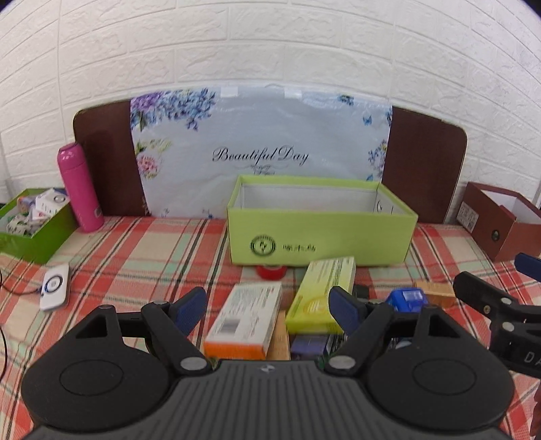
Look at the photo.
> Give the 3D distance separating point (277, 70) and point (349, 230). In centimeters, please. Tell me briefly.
As the crow flies, point (277, 70) to point (349, 230) is 29.3 centimetres.
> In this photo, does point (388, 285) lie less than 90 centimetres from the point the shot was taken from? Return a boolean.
true
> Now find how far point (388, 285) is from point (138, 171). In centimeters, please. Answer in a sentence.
A string stretched from point (138, 171) to point (388, 285) would measure 50.0 centimetres.
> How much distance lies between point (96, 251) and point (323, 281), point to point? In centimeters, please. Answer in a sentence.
The actual distance between point (96, 251) and point (323, 281) is close to 40.5 centimetres.
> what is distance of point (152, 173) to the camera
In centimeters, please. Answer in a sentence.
As far as I can tell, point (152, 173) is 44.9 centimetres from the camera.
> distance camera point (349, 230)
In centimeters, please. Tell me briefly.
Point (349, 230) sits 33.4 centimetres from the camera.
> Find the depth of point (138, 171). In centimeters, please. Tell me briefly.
Point (138, 171) is at a depth of 44.9 centimetres.
